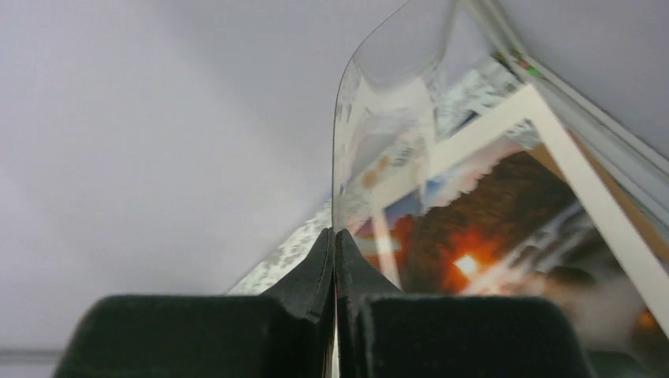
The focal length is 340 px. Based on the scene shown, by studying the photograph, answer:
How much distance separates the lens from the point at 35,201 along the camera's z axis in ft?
1.748

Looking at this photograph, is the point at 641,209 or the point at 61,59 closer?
the point at 641,209

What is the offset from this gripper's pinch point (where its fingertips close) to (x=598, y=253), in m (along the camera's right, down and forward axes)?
(0.263, 0.042, 0.190)

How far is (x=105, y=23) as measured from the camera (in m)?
0.381

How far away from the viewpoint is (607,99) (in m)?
0.384

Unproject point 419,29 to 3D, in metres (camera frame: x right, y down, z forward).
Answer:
(0.115, -0.231, 0.478)

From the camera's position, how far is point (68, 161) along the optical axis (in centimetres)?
49.7

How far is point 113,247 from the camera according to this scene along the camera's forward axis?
65.5 centimetres

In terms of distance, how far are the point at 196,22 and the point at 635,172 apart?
0.534 meters

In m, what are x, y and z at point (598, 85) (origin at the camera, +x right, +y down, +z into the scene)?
(0.291, -0.120, 0.377)

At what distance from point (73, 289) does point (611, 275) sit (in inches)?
36.39

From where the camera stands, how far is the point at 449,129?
53.0 centimetres

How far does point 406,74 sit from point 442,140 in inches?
4.64

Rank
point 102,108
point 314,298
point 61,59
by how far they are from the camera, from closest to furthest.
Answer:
point 314,298, point 61,59, point 102,108

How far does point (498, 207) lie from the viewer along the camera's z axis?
0.430 meters

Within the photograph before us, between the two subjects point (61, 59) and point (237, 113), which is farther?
point (237, 113)

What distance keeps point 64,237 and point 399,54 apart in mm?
655

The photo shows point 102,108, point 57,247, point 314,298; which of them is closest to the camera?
point 314,298

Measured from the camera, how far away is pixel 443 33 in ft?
1.614

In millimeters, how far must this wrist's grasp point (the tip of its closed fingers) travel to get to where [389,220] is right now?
418

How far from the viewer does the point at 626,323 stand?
308 mm

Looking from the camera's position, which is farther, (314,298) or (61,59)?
(61,59)

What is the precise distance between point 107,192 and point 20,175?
10.9 cm

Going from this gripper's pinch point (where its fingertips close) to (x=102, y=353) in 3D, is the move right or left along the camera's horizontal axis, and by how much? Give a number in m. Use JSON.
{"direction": "left", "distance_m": 0.020}

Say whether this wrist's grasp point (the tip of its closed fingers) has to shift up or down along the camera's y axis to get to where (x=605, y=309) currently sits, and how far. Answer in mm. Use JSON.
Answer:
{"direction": "down", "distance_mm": 93}

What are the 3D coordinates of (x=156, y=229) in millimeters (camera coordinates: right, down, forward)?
(-346, 70, 648)

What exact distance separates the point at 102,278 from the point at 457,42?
0.818 metres
